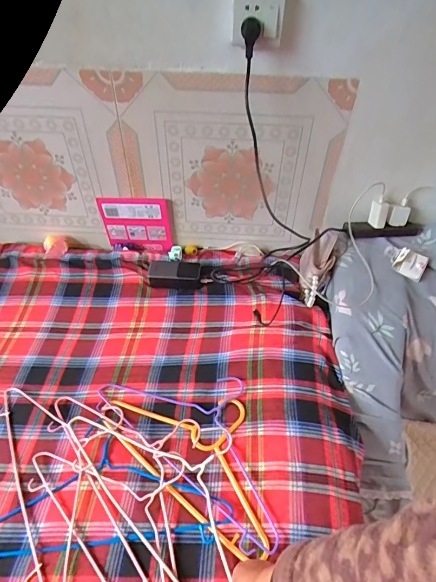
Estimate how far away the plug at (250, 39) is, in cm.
66.6
